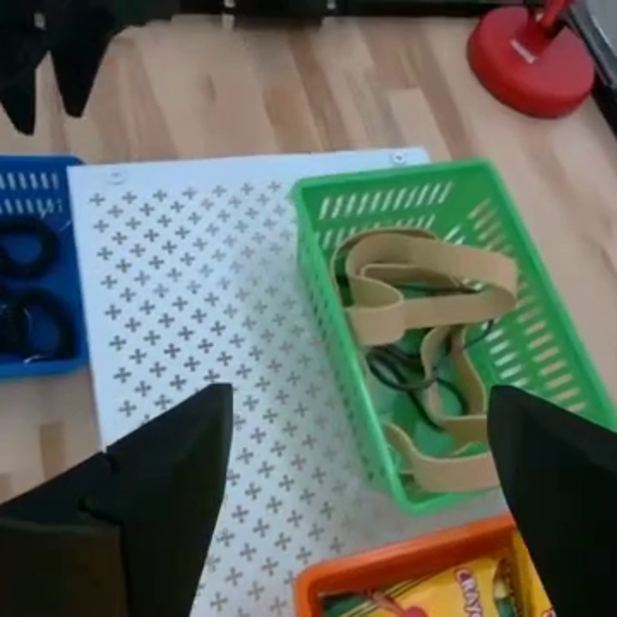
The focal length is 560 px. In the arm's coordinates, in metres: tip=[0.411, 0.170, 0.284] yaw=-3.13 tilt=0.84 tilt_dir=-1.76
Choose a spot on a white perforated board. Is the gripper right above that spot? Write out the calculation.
White perforated board: pixel (196, 302)
Where the gripper would land: (254, 506)
Gap right in the image ≈ -0.034 m
Gap up in the image ≈ 0.097 m
Image right, in the arm's axes = (cos(yaw), sin(yaw)) = (cos(-3.13), sin(-3.13)) = (-1.000, -0.012)
Image up, in the arm's axes = (-sin(yaw), cos(yaw)) = (0.012, -1.000)
Move = gap right × image right + gap up × image up = -0.034 × (-1.000, -0.012) + 0.097 × (0.012, -1.000) = (0.035, -0.097) m
New position = tip + move = (0.411, 0.170) + (0.035, -0.097) = (0.446, 0.073) m
Distance to move = √(0.035² + (-0.097)²) = 0.103 m
Lined up (within 0.02 m)? 0.103 ≥ 0.02, so no
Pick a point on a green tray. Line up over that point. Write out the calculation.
Green tray: pixel (448, 197)
Where the gripper would land: (254, 506)
Gap right in the image ≈ 0.094 m
Gap up in the image ≈ 0.159 m
Image right, in the arm's axes = (cos(yaw), sin(yaw)) = (cos(-3.13), sin(-3.13)) = (-1.000, -0.012)
Image up, in the arm's axes = (-sin(yaw), cos(yaw)) = (0.012, -1.000)
Move = gap right × image right + gap up × image up = 0.094 × (-1.000, -0.012) + 0.159 × (0.012, -1.000) = (-0.092, -0.160) m
New position = tip + move = (0.411, 0.170) + (-0.092, -0.160) = (0.319, 0.010) m
Distance to move = √((-0.092)² + (-0.160)²) = 0.185 m
Lined up already (within 0.02 m)? 0.185 ≥ 0.02, so no
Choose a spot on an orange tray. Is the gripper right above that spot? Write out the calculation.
Orange tray: pixel (417, 557)
Where the gripper would land: (254, 506)
Gap right in the image ≈ 0.057 m
Gap up in the image ≈ -0.022 m
Image right, in the arm's axes = (cos(yaw), sin(yaw)) = (cos(-3.13), sin(-3.13)) = (-1.000, -0.012)
Image up, in the arm's axes = (-sin(yaw), cos(yaw)) = (0.012, -1.000)
Move = gap right × image right + gap up × image up = 0.057 × (-1.000, -0.012) + (-0.022) × (0.012, -1.000) = (-0.057, 0.021) m
New position = tip + move = (0.411, 0.170) + (-0.057, 0.021) = (0.354, 0.191) m
Distance to move = √((-0.057)² + 0.021²) = 0.061 m
Lined up (within 0.02 m)? 0.061 ≥ 0.02, so no
